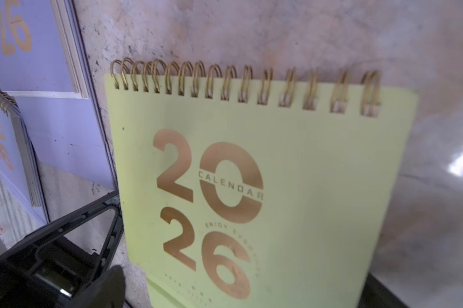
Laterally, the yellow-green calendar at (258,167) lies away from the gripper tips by one centimetre to the right.
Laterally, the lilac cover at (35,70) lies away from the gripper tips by sixteen centimetres to the left.
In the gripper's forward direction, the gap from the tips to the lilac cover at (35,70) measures twelve centimetres.
